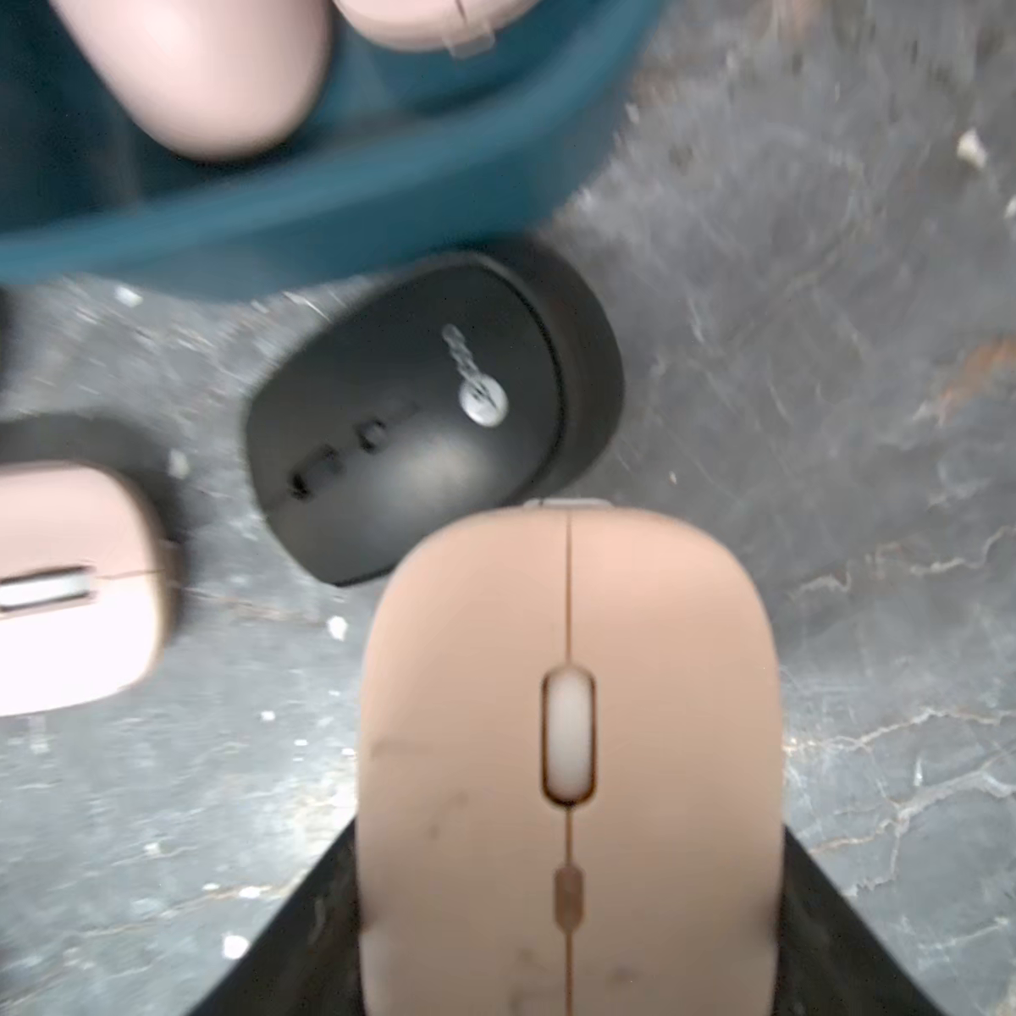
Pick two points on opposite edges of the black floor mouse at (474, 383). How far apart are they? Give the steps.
Real size ≈ 9.6 cm
Endpoints: (255, 490), (607, 320)
Size in the image = √((607 - 255)² + (490 - 320)²) = 391 px
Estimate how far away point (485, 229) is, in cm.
13.4
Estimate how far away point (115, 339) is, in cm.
16.0
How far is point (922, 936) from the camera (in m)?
0.158
